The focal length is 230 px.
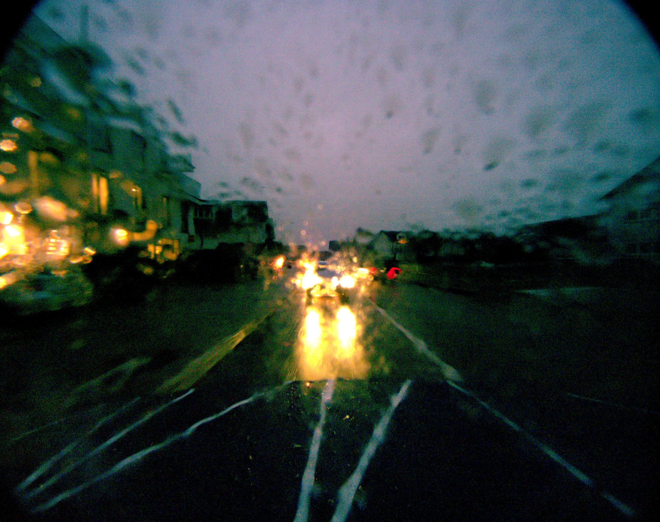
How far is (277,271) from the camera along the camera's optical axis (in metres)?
29.1

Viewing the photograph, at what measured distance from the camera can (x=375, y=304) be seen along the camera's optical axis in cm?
867

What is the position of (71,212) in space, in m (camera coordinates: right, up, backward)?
(-11.41, 2.23, -10.16)

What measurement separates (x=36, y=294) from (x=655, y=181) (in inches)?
1356

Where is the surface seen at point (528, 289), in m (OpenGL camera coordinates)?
(7.68, -0.99, -9.03)

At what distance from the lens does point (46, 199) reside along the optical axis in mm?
9546

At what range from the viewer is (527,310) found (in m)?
6.94

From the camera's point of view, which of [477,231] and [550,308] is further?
[477,231]

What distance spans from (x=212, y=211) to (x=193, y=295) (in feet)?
81.0

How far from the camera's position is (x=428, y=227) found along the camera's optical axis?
5490 centimetres

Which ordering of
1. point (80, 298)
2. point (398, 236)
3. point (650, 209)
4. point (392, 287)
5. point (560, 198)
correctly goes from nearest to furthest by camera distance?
point (80, 298), point (392, 287), point (650, 209), point (560, 198), point (398, 236)

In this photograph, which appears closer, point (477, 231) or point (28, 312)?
point (28, 312)

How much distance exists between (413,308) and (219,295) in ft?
27.1

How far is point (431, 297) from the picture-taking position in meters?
9.81

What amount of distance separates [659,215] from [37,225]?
124 ft

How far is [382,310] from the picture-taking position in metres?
7.67

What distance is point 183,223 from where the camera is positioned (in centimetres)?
1920

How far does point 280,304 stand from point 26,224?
9.89 meters

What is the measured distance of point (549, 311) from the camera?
654 centimetres

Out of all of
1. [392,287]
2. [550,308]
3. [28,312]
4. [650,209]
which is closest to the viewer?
[28,312]

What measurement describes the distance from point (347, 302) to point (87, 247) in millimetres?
11994

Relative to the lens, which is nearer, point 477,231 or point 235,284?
point 235,284

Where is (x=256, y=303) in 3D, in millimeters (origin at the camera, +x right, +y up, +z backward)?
(-2928, -1575, -9054)
